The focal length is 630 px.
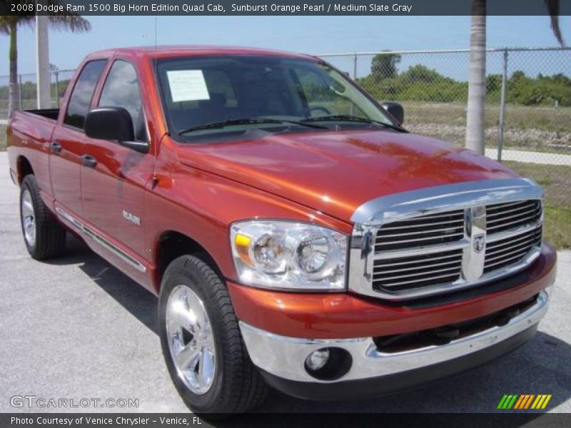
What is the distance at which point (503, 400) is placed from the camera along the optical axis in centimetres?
341

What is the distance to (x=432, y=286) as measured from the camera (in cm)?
279

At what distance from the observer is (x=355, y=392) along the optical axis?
2682mm

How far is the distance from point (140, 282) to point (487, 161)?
7.08 feet

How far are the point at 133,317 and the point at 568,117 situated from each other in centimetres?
1541

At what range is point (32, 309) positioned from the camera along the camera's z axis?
4695 mm

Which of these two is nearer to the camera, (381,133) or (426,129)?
(381,133)

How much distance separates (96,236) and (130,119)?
3.43 feet

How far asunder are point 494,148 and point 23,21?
16.5 metres

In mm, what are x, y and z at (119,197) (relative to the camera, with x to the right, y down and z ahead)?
(-1028, -104, 3887)

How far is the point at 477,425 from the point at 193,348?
1487mm

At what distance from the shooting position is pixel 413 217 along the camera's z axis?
2.65m

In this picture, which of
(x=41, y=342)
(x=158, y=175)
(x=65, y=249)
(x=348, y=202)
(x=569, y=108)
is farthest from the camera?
(x=569, y=108)

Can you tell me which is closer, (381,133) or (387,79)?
(381,133)

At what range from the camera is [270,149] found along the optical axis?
10.9ft

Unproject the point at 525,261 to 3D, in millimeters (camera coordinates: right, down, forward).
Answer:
(1239, 245, 3236)

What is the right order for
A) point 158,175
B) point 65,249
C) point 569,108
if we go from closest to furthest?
point 158,175, point 65,249, point 569,108

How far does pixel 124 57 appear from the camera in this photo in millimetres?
4309

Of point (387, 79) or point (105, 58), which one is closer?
point (105, 58)

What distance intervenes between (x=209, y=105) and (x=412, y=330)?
1.91 m

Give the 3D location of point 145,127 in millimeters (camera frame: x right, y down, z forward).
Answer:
(-829, -515, 3729)

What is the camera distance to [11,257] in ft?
20.0

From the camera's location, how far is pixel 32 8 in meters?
20.3
